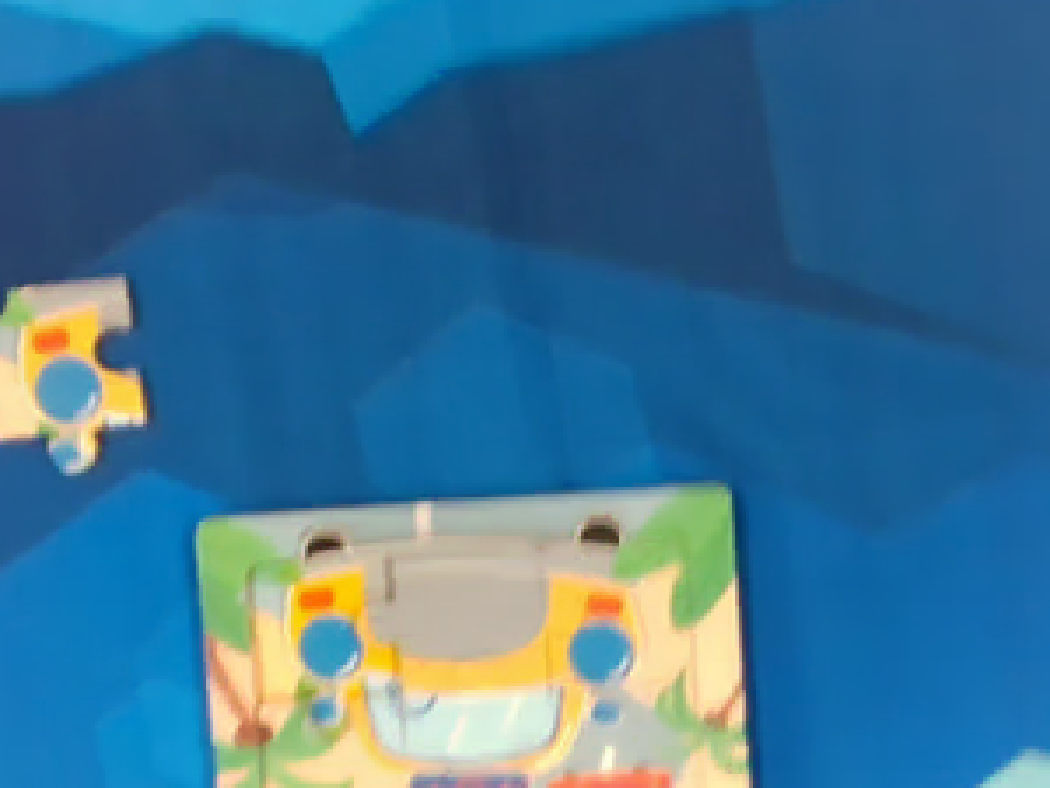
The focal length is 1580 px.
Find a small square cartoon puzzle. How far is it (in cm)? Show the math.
Position in the image: (477, 656)
Edges: (212, 721), (742, 685)
Size in the image = sqrt((742 - 212)**2 + (721 - 685)**2) = 531 px
Real size ~ 14.8 cm
Depth = focal length * real size / size in the image = 1580 * 14.8 / 531 = 44.0 cm
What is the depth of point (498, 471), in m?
0.43
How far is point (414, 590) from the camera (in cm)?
43.6
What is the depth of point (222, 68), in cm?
42.5
